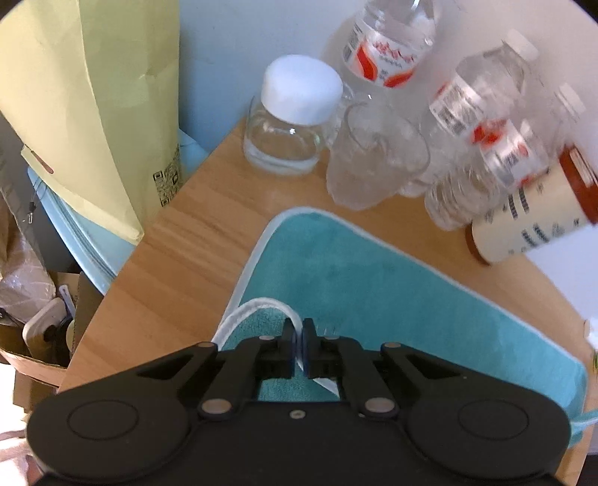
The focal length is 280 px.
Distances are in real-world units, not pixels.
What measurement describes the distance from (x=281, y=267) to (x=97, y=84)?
0.20 m

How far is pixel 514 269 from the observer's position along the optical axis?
32.6cm

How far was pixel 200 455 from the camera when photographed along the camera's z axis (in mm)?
41

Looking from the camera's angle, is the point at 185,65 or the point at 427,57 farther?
the point at 185,65

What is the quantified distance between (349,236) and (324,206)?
38mm

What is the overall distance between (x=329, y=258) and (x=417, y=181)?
0.443ft

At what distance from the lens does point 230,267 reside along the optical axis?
225mm

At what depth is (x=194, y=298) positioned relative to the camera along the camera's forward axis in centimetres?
20.8

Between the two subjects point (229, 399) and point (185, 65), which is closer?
point (229, 399)

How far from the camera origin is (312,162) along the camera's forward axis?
261 millimetres

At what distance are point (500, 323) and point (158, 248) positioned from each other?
389mm

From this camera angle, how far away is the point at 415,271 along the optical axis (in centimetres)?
26.8

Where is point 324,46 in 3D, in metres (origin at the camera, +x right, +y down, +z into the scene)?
(0.026, -0.225, 0.247)

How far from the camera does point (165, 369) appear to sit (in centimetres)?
7.5

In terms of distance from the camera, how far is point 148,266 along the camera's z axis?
0.21 metres

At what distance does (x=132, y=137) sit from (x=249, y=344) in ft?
0.59

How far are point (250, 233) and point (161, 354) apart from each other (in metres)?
0.13

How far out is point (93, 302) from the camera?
446 millimetres

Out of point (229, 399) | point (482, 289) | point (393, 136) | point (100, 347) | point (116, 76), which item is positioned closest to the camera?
point (229, 399)

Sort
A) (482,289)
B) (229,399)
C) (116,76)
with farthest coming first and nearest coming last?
(482,289) → (116,76) → (229,399)

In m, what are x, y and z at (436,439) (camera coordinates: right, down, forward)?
(0.028, 0.038, 0.042)

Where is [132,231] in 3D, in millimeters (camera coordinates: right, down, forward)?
(-180, -22, 261)

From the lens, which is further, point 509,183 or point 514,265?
point 514,265
